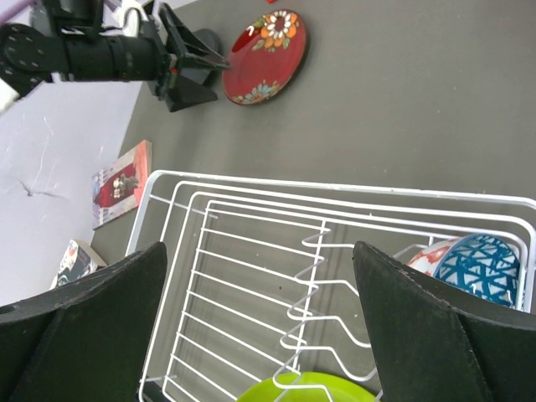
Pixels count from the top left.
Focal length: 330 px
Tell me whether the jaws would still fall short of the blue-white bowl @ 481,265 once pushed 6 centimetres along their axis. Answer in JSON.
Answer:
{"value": false}
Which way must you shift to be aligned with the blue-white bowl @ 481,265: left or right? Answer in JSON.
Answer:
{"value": "right"}
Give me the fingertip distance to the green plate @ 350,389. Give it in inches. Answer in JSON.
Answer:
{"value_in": 9.7}
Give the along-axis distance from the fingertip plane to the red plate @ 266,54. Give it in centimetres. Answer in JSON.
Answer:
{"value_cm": 42.5}
